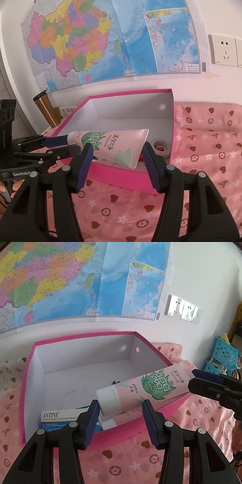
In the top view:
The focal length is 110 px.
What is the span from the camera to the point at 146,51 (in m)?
0.277

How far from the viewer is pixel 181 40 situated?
214 mm

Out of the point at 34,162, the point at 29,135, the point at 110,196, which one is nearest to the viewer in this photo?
the point at 34,162

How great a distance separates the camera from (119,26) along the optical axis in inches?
9.98

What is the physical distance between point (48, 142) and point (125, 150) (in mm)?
152

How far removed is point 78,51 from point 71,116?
0.255 metres

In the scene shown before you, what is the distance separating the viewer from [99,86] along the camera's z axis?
16.74 inches

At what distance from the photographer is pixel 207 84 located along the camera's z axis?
251 millimetres

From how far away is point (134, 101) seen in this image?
1.166 feet

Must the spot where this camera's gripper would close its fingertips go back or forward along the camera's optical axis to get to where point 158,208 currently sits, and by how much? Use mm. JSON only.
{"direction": "forward", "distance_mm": 29}

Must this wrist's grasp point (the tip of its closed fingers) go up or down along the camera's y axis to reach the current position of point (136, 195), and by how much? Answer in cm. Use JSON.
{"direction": "down", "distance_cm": 12.3}

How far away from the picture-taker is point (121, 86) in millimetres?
387

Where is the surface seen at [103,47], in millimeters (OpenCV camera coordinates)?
(-56, -241, 318)

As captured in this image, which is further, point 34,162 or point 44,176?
point 34,162

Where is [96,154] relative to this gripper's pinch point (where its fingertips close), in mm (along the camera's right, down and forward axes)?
(-28, 12, 13)

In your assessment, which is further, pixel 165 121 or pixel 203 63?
pixel 165 121

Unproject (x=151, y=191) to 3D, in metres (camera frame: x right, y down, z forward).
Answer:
(0.060, 0.138, 0.185)

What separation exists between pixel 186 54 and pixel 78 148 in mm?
335

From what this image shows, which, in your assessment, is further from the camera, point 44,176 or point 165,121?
point 165,121

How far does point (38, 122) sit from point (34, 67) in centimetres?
85.1

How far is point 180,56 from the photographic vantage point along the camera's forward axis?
0.808 ft

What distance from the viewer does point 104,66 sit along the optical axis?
1.193 ft

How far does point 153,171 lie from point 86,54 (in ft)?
1.389

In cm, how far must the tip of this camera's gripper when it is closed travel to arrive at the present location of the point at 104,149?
1.6

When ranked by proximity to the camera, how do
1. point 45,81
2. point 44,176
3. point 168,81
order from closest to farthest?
point 44,176 < point 168,81 < point 45,81

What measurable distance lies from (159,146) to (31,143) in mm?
277

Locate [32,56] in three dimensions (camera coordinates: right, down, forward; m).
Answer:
(-0.570, -0.415, 0.483)
